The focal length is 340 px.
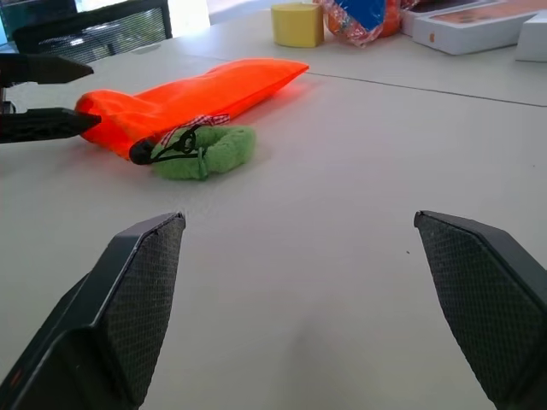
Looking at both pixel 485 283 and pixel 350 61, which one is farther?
pixel 350 61

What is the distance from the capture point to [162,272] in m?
0.082

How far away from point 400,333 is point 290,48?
18.39 inches

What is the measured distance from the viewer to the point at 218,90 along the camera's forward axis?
0.307 metres

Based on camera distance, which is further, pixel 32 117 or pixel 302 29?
pixel 302 29

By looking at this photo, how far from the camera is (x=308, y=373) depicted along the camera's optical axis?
115 millimetres

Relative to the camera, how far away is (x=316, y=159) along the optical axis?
229 millimetres

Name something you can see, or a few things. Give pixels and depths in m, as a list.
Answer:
- pouch (184, 98): 0.294 m

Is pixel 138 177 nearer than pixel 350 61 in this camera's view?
Yes

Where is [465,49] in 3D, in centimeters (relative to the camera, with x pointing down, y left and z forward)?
(-16.2, -20.5, 34.9)

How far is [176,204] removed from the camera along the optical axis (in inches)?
8.47

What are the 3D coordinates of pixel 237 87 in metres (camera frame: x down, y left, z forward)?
(-0.109, 0.029, 0.313)

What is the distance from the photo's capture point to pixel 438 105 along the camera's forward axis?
26.5 centimetres

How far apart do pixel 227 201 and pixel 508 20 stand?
0.364 metres

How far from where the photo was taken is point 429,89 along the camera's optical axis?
0.958 feet

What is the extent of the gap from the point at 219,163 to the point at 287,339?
0.453ft

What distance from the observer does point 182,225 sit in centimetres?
10.2
